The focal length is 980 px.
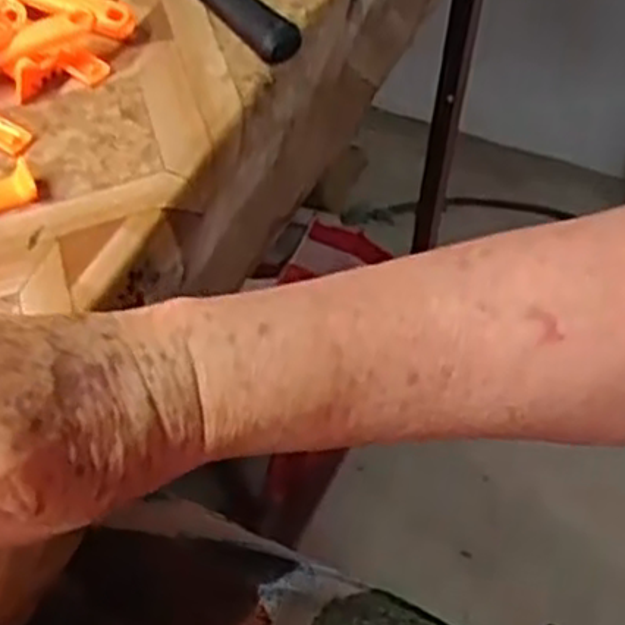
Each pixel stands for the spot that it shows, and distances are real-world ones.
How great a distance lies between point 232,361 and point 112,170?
0.493 ft

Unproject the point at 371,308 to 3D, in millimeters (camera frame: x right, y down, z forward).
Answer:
(19, 0, 328)

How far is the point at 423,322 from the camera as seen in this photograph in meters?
0.325

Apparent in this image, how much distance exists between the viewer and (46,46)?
1.554 feet

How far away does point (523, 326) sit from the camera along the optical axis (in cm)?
32.4

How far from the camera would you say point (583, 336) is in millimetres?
323

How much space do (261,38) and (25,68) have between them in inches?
4.33

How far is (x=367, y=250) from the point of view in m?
1.191

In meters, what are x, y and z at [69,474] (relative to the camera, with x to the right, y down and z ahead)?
(-0.071, 0.048, 0.280)

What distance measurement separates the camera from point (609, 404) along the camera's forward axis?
0.330 meters

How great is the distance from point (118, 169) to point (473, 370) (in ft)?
0.626

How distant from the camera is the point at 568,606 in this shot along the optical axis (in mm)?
1150

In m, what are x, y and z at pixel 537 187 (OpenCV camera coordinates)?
(0.365, -0.197, 1.673)

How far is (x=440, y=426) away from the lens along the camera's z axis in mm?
336

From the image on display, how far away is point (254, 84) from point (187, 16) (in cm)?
6.4

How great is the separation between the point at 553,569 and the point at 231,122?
2.770 ft

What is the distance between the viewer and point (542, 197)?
5.460ft
